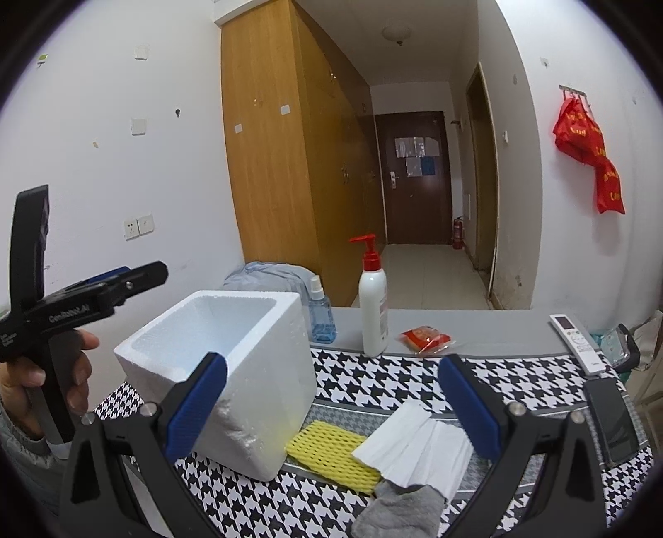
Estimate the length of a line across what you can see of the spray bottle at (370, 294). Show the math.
Real size ≈ 4.4 cm
Opposite edges: (358, 296), (386, 293)
Size in pixels = √((386 − 358)² + (296 − 293)²) = 28 px
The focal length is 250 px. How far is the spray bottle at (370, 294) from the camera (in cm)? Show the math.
Distance from the camera = focal length × real size / size in pixels = 250 × 4.4 / 28 = 39.3 cm
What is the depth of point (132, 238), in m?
0.924
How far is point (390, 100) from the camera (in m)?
3.016
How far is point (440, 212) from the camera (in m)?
3.463
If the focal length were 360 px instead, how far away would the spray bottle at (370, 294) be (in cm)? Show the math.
Distance from the camera = focal length × real size / size in pixels = 360 × 4.4 / 28 = 56.6 cm
